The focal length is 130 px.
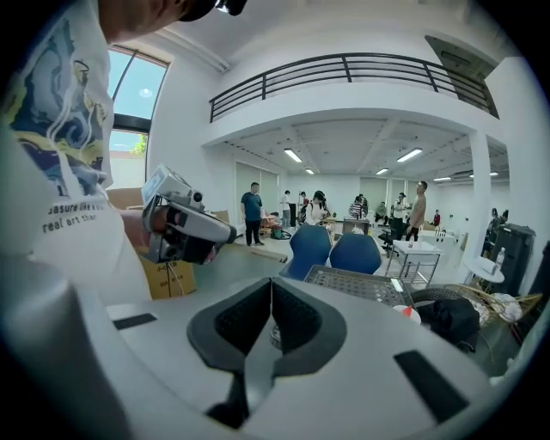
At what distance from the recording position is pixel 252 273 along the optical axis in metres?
2.02

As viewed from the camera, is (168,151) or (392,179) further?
(392,179)

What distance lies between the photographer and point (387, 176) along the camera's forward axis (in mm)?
4782

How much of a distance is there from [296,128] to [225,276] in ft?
10.68

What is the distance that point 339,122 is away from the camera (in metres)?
2.09

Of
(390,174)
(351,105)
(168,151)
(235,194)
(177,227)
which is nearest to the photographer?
(177,227)

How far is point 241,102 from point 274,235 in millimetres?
3846

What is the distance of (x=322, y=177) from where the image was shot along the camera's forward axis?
547.8 cm

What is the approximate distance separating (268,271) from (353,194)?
499.9cm

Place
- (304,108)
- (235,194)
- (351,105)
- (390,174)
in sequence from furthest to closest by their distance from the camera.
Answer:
(390,174) > (235,194) > (304,108) > (351,105)

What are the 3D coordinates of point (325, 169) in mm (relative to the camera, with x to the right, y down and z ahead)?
(2249, -2068, 5340)

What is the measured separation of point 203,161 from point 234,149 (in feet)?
3.93

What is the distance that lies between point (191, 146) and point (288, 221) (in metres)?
3.99

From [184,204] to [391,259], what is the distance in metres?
2.75

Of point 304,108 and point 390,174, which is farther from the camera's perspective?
point 390,174

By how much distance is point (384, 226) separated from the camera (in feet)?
17.39

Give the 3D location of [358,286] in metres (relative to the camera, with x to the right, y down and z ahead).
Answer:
(0.504, 0.419, 0.641)

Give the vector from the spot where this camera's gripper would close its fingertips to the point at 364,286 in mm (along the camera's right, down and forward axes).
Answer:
(549, 368, 524)

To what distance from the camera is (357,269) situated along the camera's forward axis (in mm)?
978

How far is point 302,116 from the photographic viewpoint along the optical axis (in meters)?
1.73

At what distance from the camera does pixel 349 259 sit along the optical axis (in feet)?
3.36

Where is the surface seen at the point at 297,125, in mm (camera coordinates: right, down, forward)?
(498, -1943, 2404)

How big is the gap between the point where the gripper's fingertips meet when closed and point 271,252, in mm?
2893

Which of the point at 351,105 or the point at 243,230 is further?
the point at 243,230

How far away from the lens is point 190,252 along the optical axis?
0.20 metres

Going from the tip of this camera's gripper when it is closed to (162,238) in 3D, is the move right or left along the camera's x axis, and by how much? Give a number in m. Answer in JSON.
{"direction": "left", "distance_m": 0.171}

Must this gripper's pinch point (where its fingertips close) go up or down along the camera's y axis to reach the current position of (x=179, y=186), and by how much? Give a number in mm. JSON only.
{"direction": "up", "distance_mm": 103}
